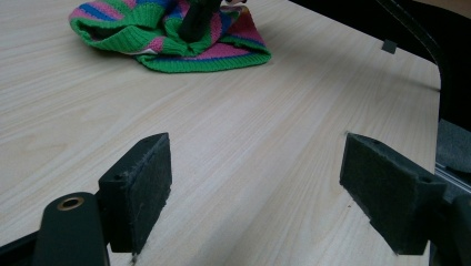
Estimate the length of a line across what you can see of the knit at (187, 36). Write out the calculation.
Real size ≈ 19.8 cm
Edges: (79, 36), (260, 36)
Size in the image = 260 - 79 = 181 px
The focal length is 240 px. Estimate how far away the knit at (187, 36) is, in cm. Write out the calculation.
Distance from the camera = focal length * real size / size in the image = 240 * 19.8 / 181 = 26.3 cm
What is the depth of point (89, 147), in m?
0.167
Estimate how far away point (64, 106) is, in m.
0.187
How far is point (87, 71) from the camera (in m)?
0.219
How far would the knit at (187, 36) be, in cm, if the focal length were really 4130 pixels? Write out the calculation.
Distance from the camera = focal length * real size / size in the image = 4130 * 19.8 / 181 = 451.8 cm
